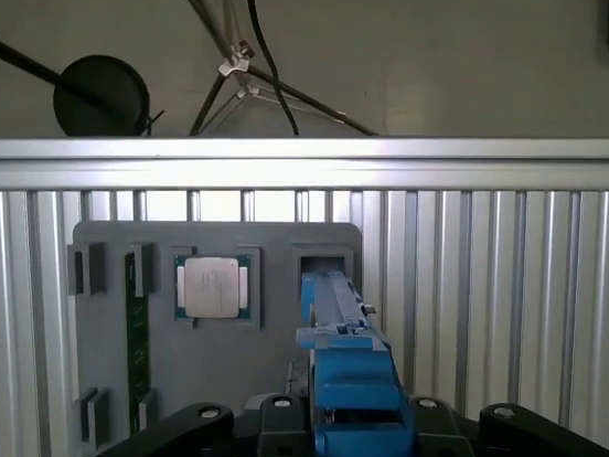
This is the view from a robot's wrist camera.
1. Need the closer of the spot at <391, 107> and the spot at <541, 204> to the camera.
The spot at <541, 204>, by the look of it.
2. what depth is the spot at <419, 80> at
The camera is 110.3 centimetres from the spot at <419, 80>.
3. From where this photo was taken, how far away is the spot at <12, 119>?
Around 111.4 centimetres.
4. What depth does the camera see the spot at <277, 13> at?
About 109.6 centimetres.
5. How far away does the spot at <307, 87> sit from the point where this was shot?
It's about 109.9 centimetres away.
6. From where this photo was taken, how far away is the spot at <540, 18>?
The depth is 110.7 centimetres.
